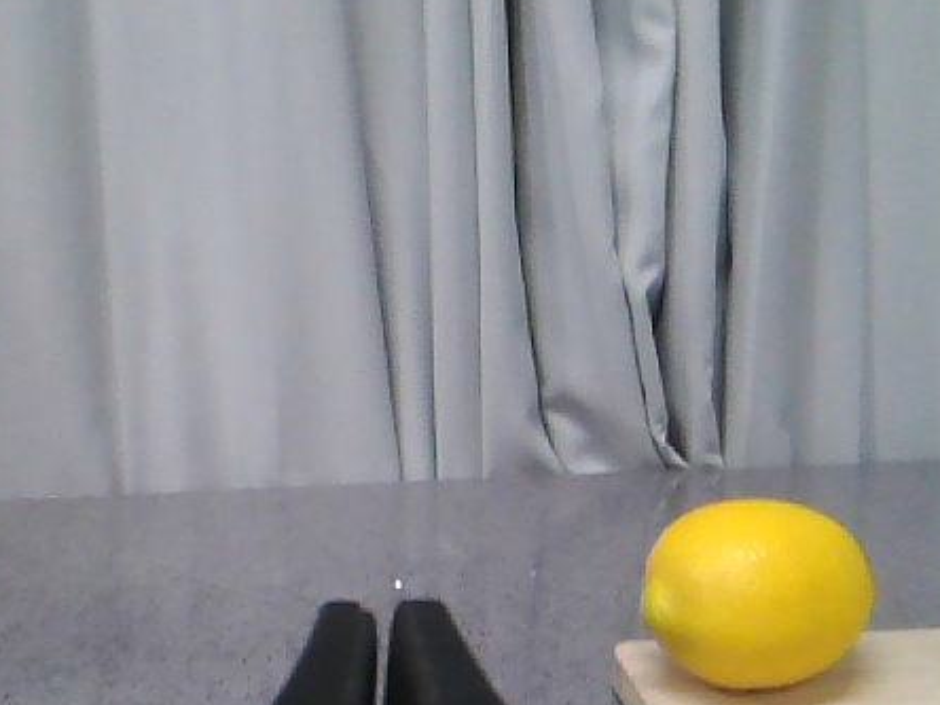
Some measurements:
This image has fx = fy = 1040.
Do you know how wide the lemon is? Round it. 8 centimetres
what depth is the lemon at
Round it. 35 centimetres from the camera.
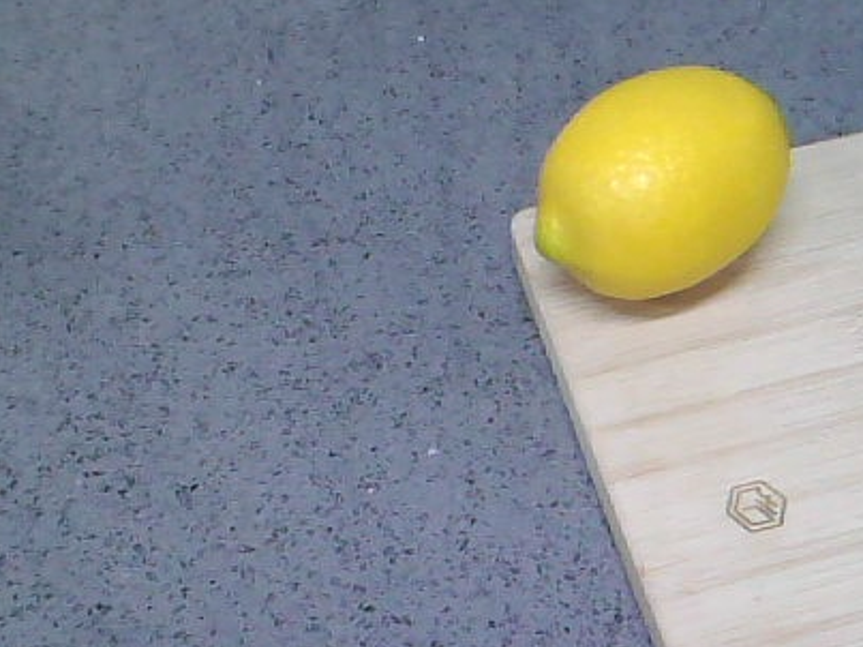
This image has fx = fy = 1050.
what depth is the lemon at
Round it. 30 centimetres from the camera.
